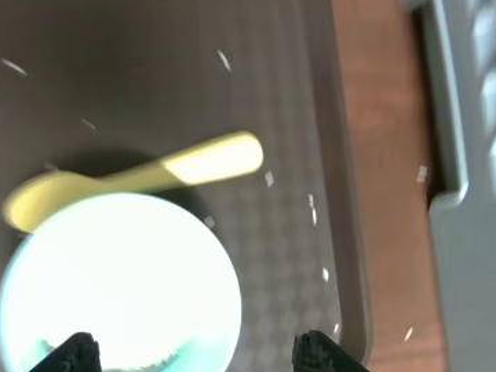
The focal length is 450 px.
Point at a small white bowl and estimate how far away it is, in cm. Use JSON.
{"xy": [121, 273], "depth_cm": 26.6}
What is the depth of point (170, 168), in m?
0.281
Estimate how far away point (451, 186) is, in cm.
31.8
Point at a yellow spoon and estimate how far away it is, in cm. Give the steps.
Pixel: (225, 159)
Edge pixels: (3, 212), (260, 143)
Span in pixels = √((260 - 3)² + (212 - 143)²) = 266 px
Real span ≈ 16.6 cm
Depth = focal length × real span / span in pixels = 450 × 16.6 / 266 = 28.1 cm
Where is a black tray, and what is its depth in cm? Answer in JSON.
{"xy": [164, 44], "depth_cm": 29.0}
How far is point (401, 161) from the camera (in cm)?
33.1
